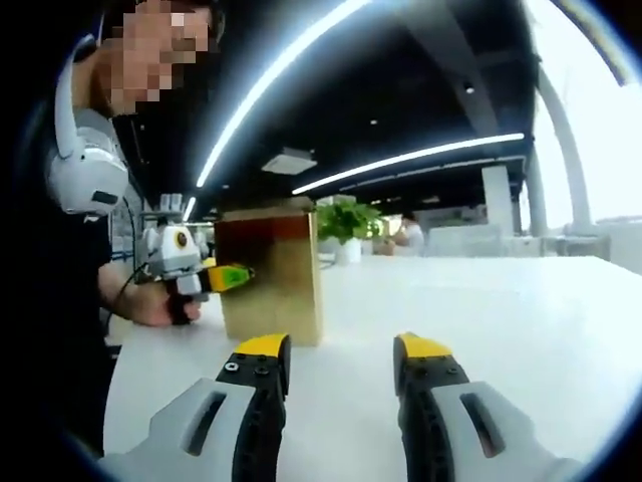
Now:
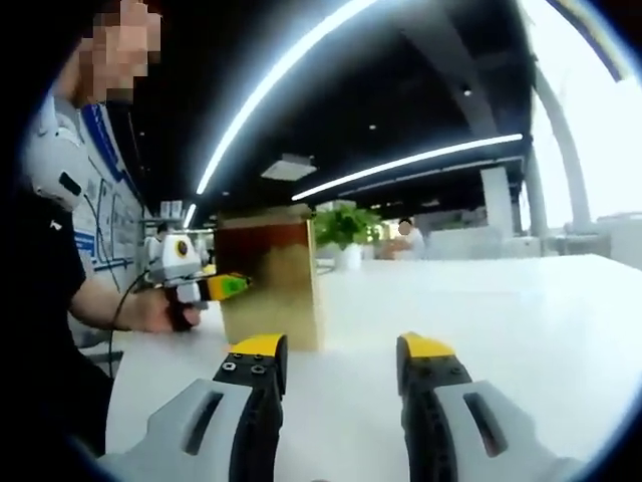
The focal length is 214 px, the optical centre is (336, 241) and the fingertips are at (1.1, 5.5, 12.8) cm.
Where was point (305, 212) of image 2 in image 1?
[307, 206]
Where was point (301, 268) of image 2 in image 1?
[302, 262]
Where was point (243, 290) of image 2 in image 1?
[244, 282]
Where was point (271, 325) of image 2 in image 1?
[272, 319]
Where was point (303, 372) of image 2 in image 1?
[304, 366]
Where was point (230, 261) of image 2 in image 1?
[230, 254]
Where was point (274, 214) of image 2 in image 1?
[275, 207]
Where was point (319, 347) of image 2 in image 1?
[319, 342]
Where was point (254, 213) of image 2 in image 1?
[255, 206]
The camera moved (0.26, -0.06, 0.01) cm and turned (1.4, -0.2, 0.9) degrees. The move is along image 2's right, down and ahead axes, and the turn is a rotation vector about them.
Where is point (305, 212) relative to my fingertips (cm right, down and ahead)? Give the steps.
In image 1: (307, 206)
Lens distortion: small
Without the rotation = (307, 206) rotated by (-1.4, 0.2, -0.9) degrees = (307, 212)
Shift in x = 307 - 305 = 2 px, too small to triangulate
Depth ≈ 20.7 cm
Right of the camera = (x - centre x) · depth / focal length = (305 - 336) · 20.7 / 214 = -3.0 cm
Down from the camera = (y - centre y) · depth / focal length = (212 - 241) · 20.7 / 214 = -2.8 cm
From the fingertips = (right, down, depth) - fingertips = (-3.0, -2.8, 20.7) - (1.1, 5.5, 12.8) = (-4.1, -8.3, 7.9) cm
Between the fingers? no
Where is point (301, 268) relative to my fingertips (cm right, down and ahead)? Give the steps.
In image 1: (302, 262)
Lens distortion: small
Without the rotation = (302, 262) rotated by (-1.4, 0.2, -0.9) degrees = (303, 268)
Shift in x = 303 - 301 = 2 px, too small to triangulate
Depth ≈ 20.0 cm
Right of the camera = (x - centre x) · depth / focal length = (301 - 336) · 20.0 / 214 = -3.3 cm
Down from the camera = (y - centre y) · depth / focal length = (268 - 241) · 20.0 / 214 = 2.5 cm
From the fingertips = (right, down, depth) - fingertips = (-3.3, 2.5, 20.0) - (1.1, 5.5, 12.8) = (-4.4, -3.0, 7.2) cm
Between the fingers? no
